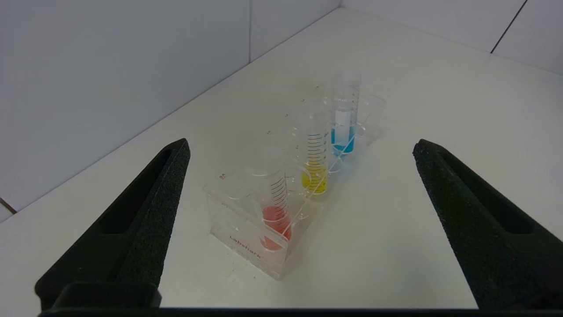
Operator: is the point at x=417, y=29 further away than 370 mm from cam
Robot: Yes.
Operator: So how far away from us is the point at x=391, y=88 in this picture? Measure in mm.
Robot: 518 mm.
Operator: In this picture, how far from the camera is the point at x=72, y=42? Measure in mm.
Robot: 272 mm.
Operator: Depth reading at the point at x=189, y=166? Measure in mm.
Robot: 362 mm.
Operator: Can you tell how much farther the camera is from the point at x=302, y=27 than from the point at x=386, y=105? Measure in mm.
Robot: 181 mm.
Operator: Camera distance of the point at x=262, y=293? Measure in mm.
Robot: 264 mm.
